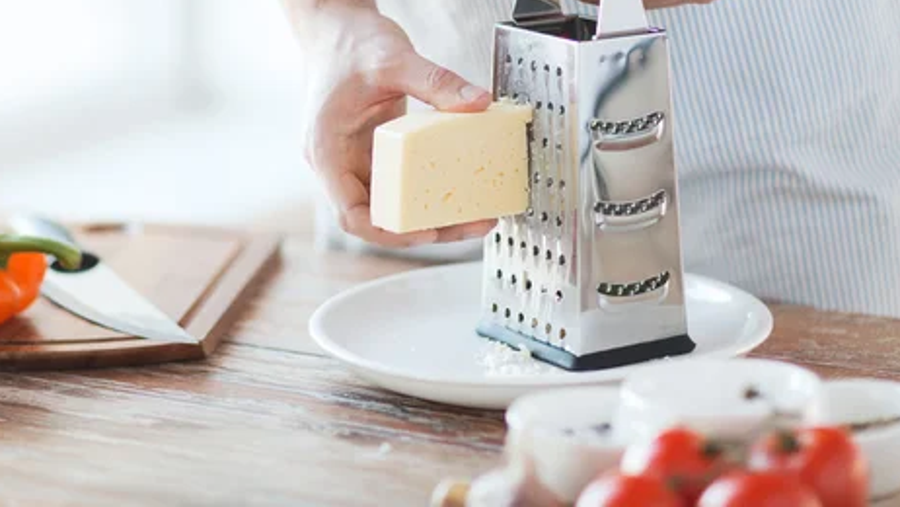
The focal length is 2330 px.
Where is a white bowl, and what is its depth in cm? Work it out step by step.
Position in the image: (713, 396)
Endpoints: (618, 406), (819, 387)
Size in pixels = √((819 − 618)² + (406 − 387)²) = 202 px
True size ≈ 9.3 cm
Depth = focal length × true size ÷ size in pixels = 2330 × 9.3 ÷ 202 = 107.3 cm
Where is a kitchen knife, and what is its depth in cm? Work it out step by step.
Position in the image: (98, 289)
Endpoints: (10, 223), (195, 344)
Size in pixels = √((195 − 10)² + (344 − 223)²) = 221 px
True size ≈ 14.1 cm
Depth = focal length × true size ÷ size in pixels = 2330 × 14.1 ÷ 221 = 148.7 cm
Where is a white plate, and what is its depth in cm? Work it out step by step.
Position in the image: (478, 367)
Endpoints: (314, 336), (770, 328)
Size in pixels = √((770 − 314)² + (336 − 328)²) = 456 px
True size ≈ 27.1 cm
Depth = focal length × true size ÷ size in pixels = 2330 × 27.1 ÷ 456 = 138.5 cm
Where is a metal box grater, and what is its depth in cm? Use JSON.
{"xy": [587, 182], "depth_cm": 128.8}
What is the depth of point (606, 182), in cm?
129.2
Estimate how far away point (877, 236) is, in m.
1.519
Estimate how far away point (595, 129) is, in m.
1.284
